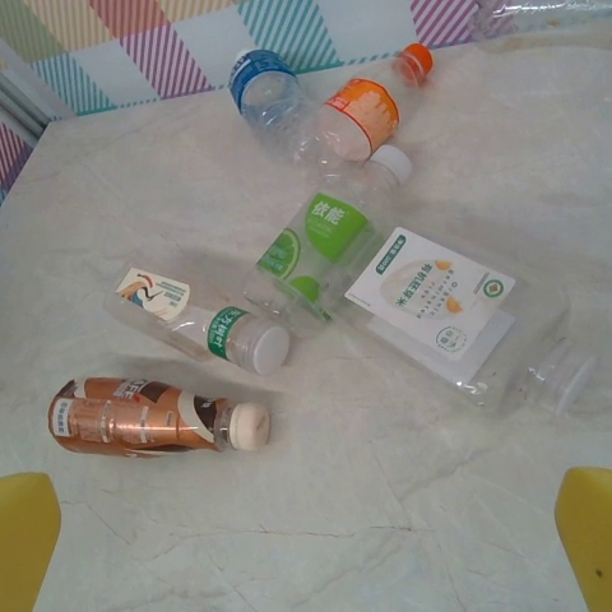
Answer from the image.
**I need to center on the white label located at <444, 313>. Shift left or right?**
Right

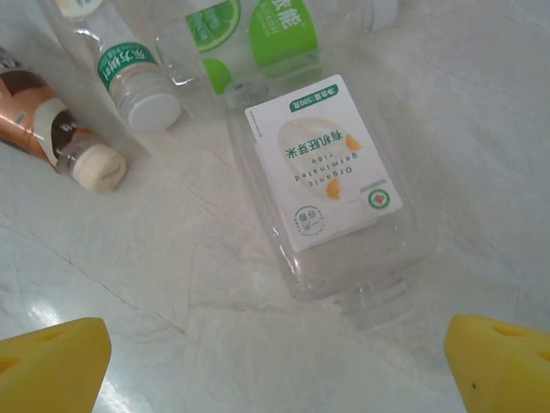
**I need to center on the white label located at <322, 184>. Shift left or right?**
Right

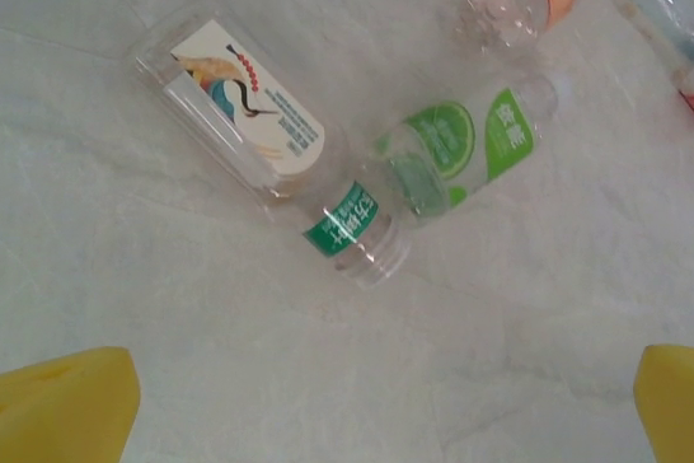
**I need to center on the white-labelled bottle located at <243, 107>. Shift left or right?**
Left

